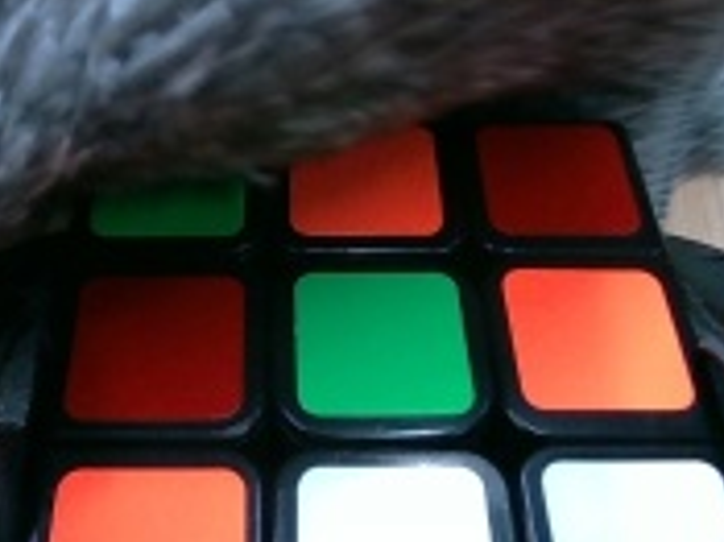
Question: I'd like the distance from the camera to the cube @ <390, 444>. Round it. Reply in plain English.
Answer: The estimated depth of the cube @ <390, 444> from the camera is 3 in.

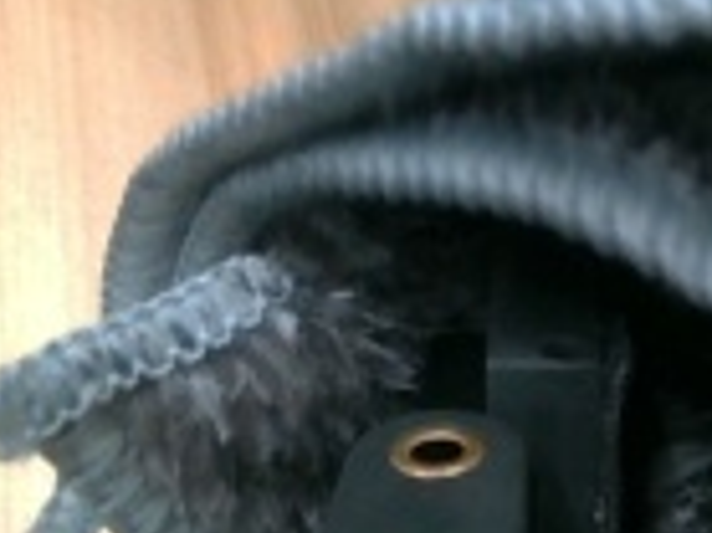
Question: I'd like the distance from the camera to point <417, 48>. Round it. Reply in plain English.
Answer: The estimated depth of point <417, 48> from the camera is 3 in.

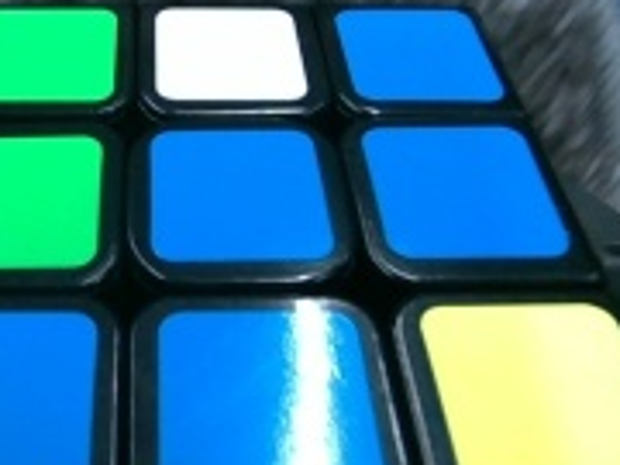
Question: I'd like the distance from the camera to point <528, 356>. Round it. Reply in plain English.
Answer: The estimated depth of point <528, 356> from the camera is 3 in.

